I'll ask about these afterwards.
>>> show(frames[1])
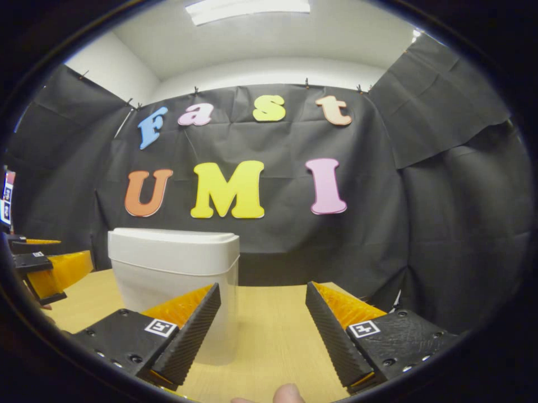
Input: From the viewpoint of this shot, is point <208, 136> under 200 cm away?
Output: Yes.
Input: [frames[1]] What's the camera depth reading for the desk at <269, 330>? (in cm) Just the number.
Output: 34.5
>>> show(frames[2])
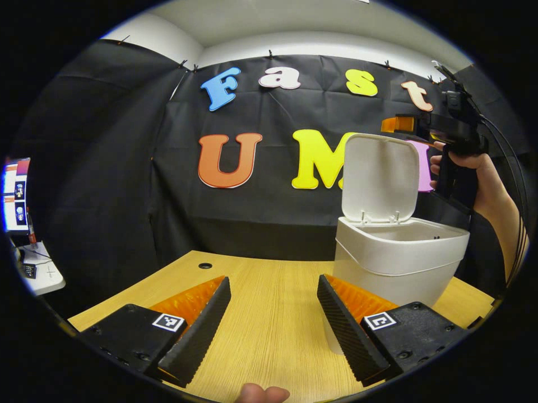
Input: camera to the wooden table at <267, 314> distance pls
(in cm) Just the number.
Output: 32.5
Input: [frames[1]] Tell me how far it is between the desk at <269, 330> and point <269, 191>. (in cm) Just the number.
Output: 60.9
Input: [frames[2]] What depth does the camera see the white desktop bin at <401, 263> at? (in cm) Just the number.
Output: 15.1
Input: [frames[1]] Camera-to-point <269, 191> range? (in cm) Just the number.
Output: 77.8
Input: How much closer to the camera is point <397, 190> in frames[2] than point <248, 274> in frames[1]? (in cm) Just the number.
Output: 39.3
